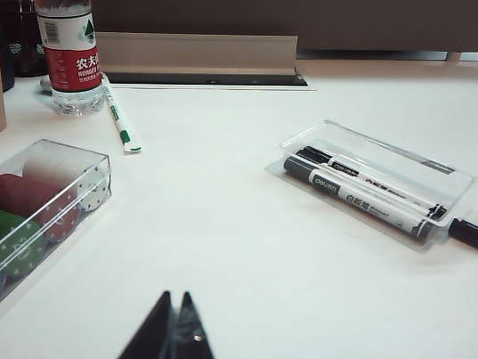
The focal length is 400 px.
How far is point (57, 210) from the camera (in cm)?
30.6
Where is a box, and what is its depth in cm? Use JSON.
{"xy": [5, 221], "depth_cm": 28.3}
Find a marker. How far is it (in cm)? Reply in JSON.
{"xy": [411, 223], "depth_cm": 33.6}
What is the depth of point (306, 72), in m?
0.690
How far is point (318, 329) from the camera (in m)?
0.258
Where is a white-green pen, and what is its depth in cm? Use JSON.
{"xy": [130, 145], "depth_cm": 44.5}
